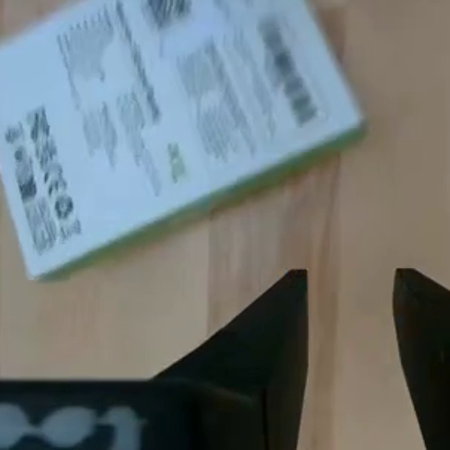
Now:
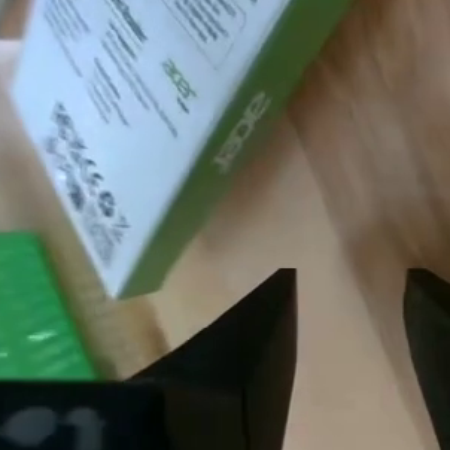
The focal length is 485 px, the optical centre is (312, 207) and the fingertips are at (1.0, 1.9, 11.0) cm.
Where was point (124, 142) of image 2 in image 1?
[105, 177]
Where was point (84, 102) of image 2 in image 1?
[74, 127]
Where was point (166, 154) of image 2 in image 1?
[141, 202]
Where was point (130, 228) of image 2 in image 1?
[80, 235]
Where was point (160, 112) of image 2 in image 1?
[149, 173]
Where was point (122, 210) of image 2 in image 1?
[79, 220]
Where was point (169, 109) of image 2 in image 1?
[160, 175]
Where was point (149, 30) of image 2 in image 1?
[166, 118]
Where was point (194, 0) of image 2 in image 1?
[210, 126]
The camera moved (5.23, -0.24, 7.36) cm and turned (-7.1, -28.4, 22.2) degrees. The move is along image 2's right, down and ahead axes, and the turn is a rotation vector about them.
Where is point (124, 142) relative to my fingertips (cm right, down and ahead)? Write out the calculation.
Same point in image 1: (105, 177)
Lens distortion: small
Without the rotation = (105, 177) rotated by (7.1, 28.4, -22.2) degrees = (343, 151)
Parallax in x = 343 - 124 = 219 px
Pixels from centre = 343 - 312 = 31 px
Depth = (focal length × move right - pixels from centre × move ahead) / parallax = (485 × 5.23 - 31 × 7.36) / 219 = (2536.55 - 228.16) / 219 = 2308.39 / 219 = 10.5 cm
Right of the camera = (x - centre x) × depth / focal length = (124 - 312) × 10.5 / 485 = -4.1 cm
Down from the camera = (y - centre y) × depth / focal length = (142 - 207) × 10.5 / 485 = -1.4 cm
From the fingertips = (right, down, depth) - fingertips = (-4.1, -1.4, 10.5) - (1.0, 1.9, 11.0) = (-5.1, -3.3, -0.5) cm
Between the fingers? no
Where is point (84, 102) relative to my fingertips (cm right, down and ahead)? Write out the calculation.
Same point in image 1: (74, 127)
Lens distortion: small
Without the rotation = (74, 127) rotated by (7.1, 28.4, -22.2) degrees = (302, 121)
Parallax in x = 302 - 84 = 218 px
Pixels from centre = 302 - 312 = -10 px
Depth = (focal length × move right - pixels from centre × move ahead) / parallax = (485 × 5.23 - (-10) × 7.36) / 218 = (2536.55 - (-73.6)) / 218 = 2610.15 / 218 = 12.0 cm
Right of the camera = (x - centre x) × depth / focal length = (84 - 312) × 12.0 / 485 = -5.6 cm
Down from the camera = (y - centre y) × depth / focal length = (102 - 207) × 12.0 / 485 = -2.6 cm
From the fingertips = (right, down, depth) - fingertips = (-5.6, -2.6, 12.0) - (1.0, 1.9, 11.0) = (-6.6, -4.5, 1.0) cm
Between the fingers? no
